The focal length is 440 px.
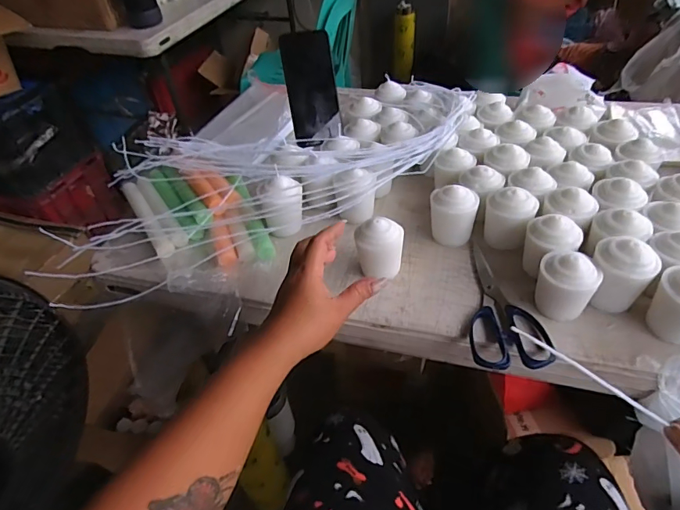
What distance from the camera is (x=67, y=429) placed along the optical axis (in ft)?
2.118

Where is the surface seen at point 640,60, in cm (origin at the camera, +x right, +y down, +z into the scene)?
(75.9, -49.0, 111.5)

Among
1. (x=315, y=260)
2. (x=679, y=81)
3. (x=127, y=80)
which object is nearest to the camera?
(x=315, y=260)

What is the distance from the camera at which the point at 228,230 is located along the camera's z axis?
59.7 cm

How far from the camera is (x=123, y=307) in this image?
56.6cm

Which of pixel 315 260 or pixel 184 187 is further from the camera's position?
pixel 184 187

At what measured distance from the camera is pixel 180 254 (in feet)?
1.906

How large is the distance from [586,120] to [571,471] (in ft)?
1.595

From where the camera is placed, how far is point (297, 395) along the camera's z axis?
1.065m

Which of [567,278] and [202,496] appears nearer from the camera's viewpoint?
[202,496]

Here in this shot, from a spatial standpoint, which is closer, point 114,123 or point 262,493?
point 262,493

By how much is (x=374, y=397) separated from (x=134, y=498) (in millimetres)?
825

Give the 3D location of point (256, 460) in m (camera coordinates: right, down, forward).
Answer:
(-0.161, 0.397, 0.854)

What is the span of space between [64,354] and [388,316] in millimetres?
443

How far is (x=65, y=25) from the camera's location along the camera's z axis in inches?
51.82

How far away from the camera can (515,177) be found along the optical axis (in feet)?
1.860

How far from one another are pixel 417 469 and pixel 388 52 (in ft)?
6.578

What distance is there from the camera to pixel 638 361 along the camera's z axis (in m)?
0.431

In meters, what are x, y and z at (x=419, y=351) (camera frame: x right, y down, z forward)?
(0.088, 0.107, 0.491)

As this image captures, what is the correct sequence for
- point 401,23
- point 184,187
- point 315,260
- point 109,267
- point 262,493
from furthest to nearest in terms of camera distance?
point 401,23 → point 262,493 → point 184,187 → point 109,267 → point 315,260

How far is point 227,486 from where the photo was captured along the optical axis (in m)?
0.335

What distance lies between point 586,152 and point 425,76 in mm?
1847

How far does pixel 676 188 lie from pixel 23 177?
1766 millimetres
